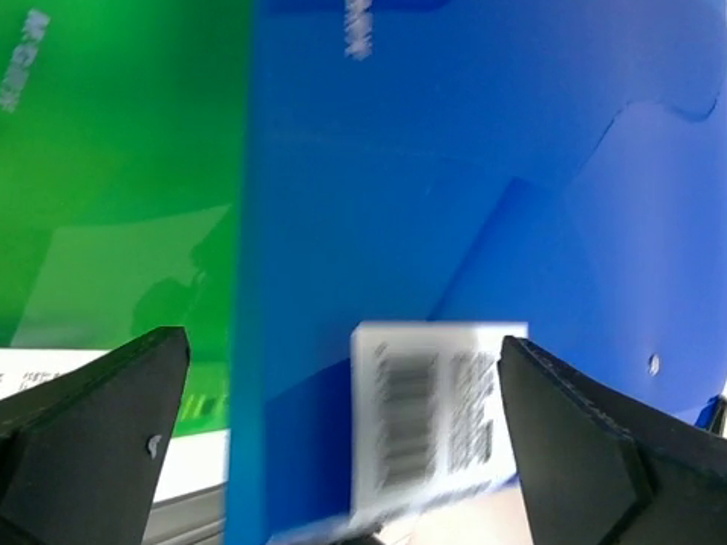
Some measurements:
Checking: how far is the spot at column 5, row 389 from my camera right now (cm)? 17.2 cm, roughly.
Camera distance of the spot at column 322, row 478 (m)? The camera is 0.127 m from the spot at column 322, row 478.
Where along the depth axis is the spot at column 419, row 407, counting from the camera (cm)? The depth is 14.2 cm.
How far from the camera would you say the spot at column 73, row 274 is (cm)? I'd estimate 18.2 cm.
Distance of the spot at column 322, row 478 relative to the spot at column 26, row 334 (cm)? ~10.8 cm
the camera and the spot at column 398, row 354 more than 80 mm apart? yes
